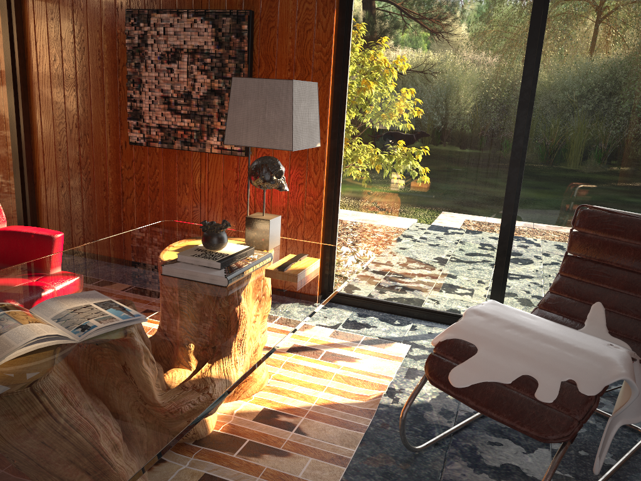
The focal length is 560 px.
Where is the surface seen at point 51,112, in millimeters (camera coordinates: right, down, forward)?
(-1971, -936, 4060)

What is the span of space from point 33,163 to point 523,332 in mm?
3780

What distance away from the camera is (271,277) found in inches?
82.7

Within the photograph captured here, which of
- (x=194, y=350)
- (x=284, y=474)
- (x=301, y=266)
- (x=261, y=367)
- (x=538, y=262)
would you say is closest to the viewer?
(x=194, y=350)

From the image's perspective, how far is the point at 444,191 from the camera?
10.7 feet

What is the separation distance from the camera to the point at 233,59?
3.38m

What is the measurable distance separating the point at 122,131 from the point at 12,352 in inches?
110

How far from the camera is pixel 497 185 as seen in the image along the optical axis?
3146 mm

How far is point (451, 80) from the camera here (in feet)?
10.2

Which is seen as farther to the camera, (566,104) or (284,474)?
(566,104)

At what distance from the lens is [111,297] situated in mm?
1815

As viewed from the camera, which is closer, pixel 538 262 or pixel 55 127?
pixel 538 262

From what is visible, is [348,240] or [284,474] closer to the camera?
[284,474]

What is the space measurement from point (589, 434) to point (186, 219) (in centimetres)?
273

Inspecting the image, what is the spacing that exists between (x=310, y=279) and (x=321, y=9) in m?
1.84

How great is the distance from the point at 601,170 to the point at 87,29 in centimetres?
338

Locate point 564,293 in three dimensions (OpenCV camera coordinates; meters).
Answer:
(1.14, 0.25, 2.59)

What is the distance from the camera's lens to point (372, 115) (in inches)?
130

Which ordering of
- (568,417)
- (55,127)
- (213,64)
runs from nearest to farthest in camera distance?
1. (568,417)
2. (213,64)
3. (55,127)

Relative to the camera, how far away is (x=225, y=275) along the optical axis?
1975 mm

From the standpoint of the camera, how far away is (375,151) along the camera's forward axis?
11.0 feet

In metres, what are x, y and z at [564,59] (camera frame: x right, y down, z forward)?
(1.29, -0.96, 2.93)

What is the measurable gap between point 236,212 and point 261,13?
1.25 meters
